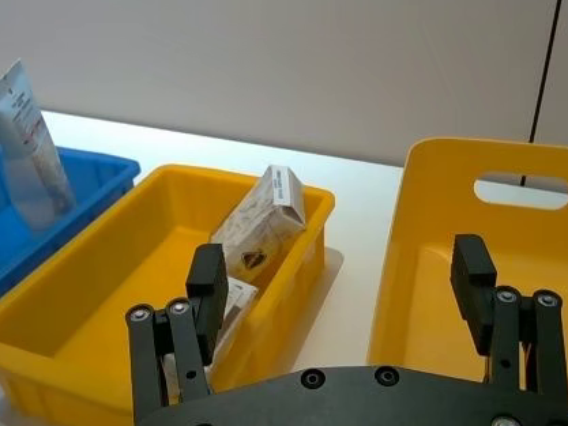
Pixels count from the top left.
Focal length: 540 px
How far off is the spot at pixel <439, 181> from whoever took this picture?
46.9 cm
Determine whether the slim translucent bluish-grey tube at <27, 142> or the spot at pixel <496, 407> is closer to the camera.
The spot at pixel <496, 407>
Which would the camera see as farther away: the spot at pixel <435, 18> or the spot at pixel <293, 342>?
The spot at pixel <435, 18>
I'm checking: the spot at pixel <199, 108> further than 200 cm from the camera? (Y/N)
N
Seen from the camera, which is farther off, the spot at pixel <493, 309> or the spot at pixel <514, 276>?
The spot at pixel <514, 276>
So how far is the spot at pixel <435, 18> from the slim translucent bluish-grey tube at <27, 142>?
40.8 cm
